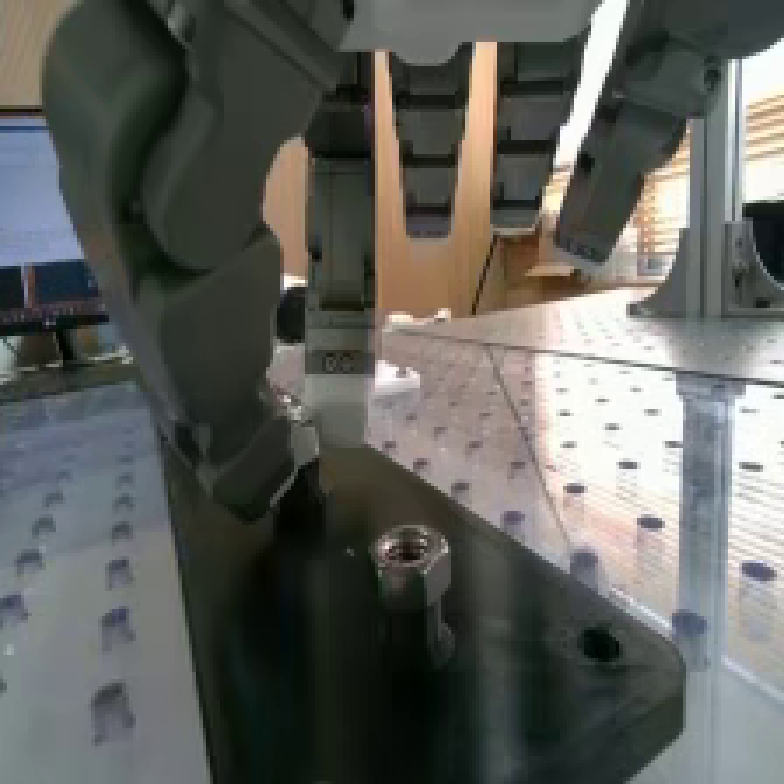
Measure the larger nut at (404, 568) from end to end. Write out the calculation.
Real span ≈ 1.2 cm
Edges: (376, 568), (449, 568)
Span in the image = 449 - 376 = 73 px
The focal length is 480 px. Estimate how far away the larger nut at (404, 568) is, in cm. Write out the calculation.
Depth = focal length × real span / span in the image = 480 × 1.2 / 73 = 7.9 cm
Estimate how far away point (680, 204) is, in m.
2.587
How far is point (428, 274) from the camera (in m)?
3.165
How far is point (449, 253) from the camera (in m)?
3.227
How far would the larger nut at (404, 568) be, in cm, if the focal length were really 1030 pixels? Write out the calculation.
Depth = focal length × real span / span in the image = 1030 × 1.2 / 73 = 16.9 cm
